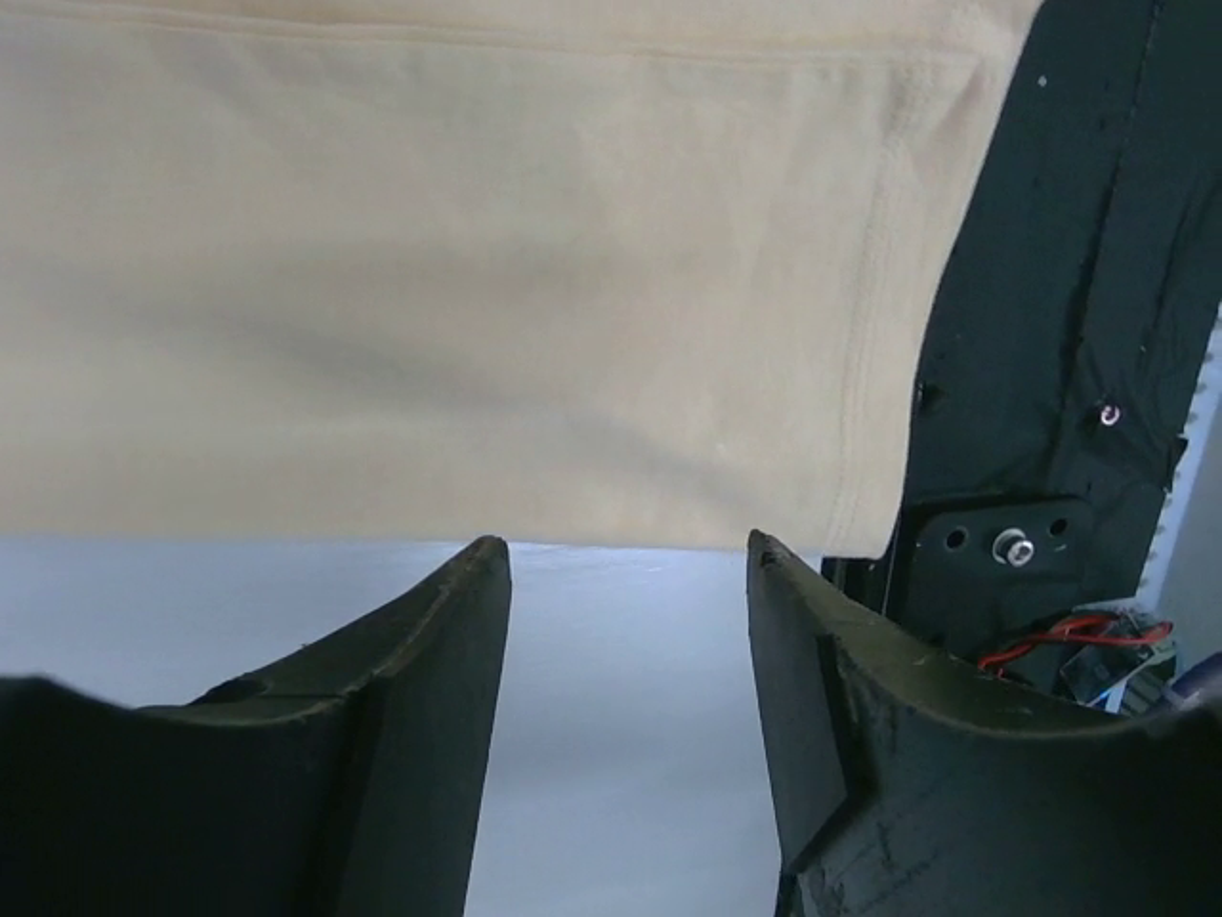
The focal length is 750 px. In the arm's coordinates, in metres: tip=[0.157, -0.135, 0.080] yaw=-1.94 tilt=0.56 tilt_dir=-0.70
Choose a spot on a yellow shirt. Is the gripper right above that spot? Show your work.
Yellow shirt: at (478, 268)
Spot straight below the gripper: (582, 447)
Gap right in the image ≈ -0.025 m
Gap up in the image ≈ 0.050 m
Image right, in the arm's axes = (cos(yaw), sin(yaw)) = (cos(-1.94), sin(-1.94)) = (-0.361, -0.933)
Image up, in the arm's axes = (-sin(yaw), cos(yaw)) = (0.933, -0.361)
Move = gap right × image right + gap up × image up = -0.025 × (-0.361, -0.933) + 0.050 × (0.933, -0.361) = (0.056, 0.005) m
New position = tip + move = (0.157, -0.135) + (0.056, 0.005) = (0.213, -0.130) m
Length of the move = √(0.056² + 0.005²) = 0.056 m
Lined up (within 0.02 m)? 0.056 ≥ 0.02, so no
